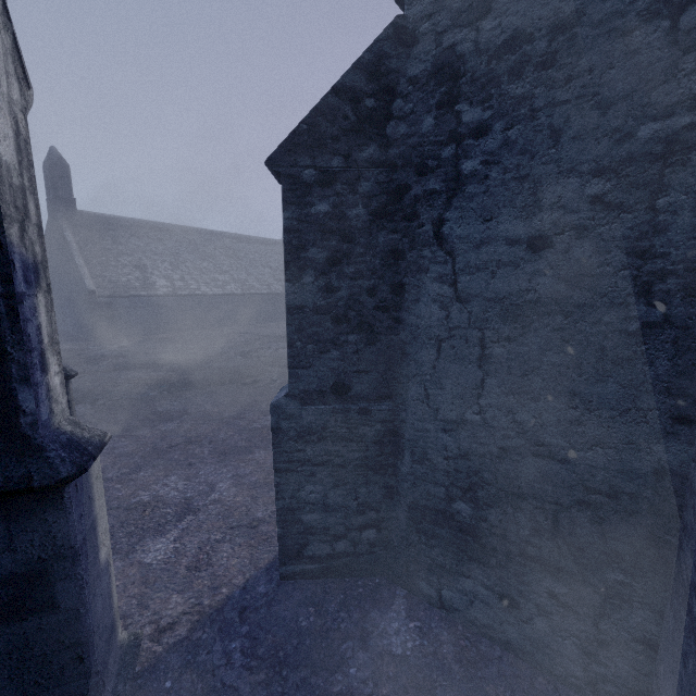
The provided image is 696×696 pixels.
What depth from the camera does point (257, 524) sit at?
5293 millimetres

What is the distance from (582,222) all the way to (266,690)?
188 inches

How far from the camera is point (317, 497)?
13.4 ft

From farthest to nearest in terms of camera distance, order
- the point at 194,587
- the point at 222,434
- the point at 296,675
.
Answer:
1. the point at 222,434
2. the point at 194,587
3. the point at 296,675

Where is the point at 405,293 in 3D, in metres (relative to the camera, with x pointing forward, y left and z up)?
(3.65, -0.60, 0.58)

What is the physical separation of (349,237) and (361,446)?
2309 mm

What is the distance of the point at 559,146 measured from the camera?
2.70 meters

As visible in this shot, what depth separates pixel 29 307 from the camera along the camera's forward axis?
7.39 ft

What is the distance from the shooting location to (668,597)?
8.57 feet

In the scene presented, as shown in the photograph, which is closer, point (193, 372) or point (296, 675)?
point (296, 675)

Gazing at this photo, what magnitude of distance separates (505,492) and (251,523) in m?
3.82

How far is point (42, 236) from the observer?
2.48 meters

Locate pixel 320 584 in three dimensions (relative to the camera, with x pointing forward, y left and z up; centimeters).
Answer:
(424, 34, -288)

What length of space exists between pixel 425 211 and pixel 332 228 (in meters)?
0.95

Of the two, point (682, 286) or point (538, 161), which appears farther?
point (538, 161)

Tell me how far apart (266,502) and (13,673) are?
142 inches

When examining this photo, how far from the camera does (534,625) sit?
10.7ft

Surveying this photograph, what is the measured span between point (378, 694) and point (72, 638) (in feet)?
8.31

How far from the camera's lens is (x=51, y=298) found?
2549 mm

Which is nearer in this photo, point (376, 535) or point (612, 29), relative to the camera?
point (612, 29)

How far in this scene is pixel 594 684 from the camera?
9.91ft

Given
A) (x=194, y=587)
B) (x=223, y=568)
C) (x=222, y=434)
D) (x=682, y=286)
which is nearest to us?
(x=682, y=286)

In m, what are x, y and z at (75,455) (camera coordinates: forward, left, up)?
(2.39, 1.87, -0.74)
